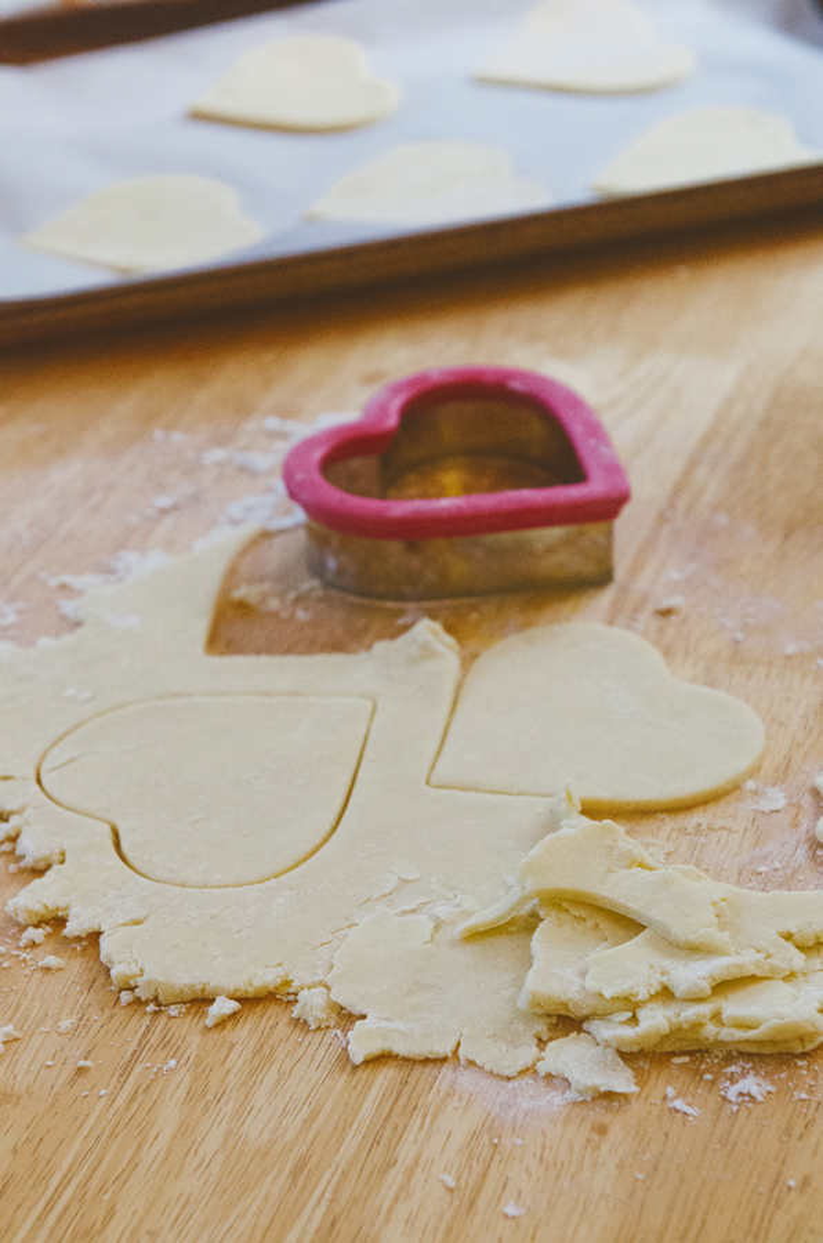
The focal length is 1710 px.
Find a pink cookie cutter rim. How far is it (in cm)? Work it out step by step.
Position in the image: (466, 507)
Opposite edges: (283, 474), (617, 457)
Apparent size = √((617 − 283)² + (474 − 457)²) = 334 px
Real size ≈ 7.7 cm
Distance = focal length × real size / apparent size = 1710 × 7.7 / 334 = 39.4 cm
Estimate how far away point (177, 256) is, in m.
0.513
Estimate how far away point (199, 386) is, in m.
0.491
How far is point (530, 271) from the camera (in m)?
0.543
